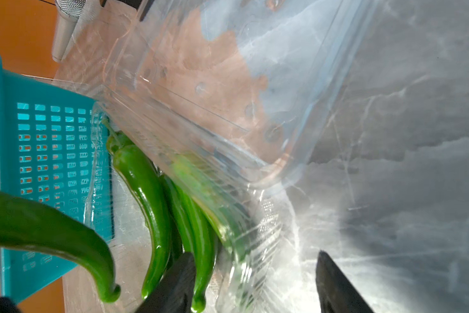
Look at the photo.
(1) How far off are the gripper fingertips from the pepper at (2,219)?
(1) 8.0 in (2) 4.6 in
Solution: 2
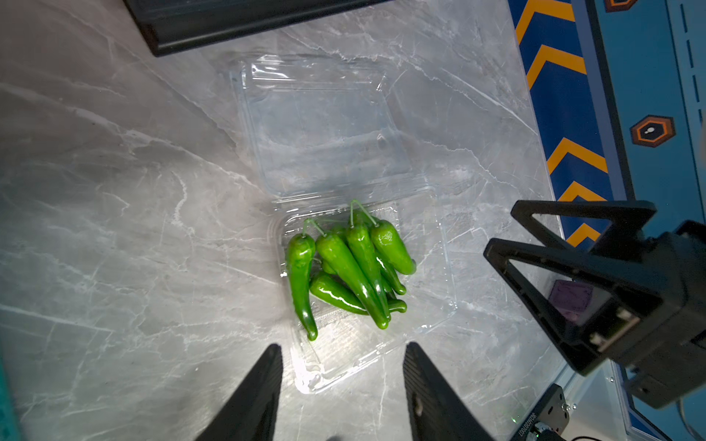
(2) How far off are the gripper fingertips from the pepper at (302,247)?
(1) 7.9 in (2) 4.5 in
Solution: 2
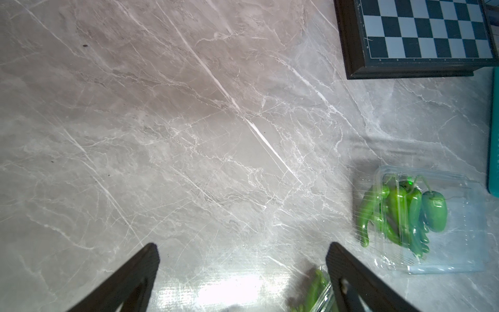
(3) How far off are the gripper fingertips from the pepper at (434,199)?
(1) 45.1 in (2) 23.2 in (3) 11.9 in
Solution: 3
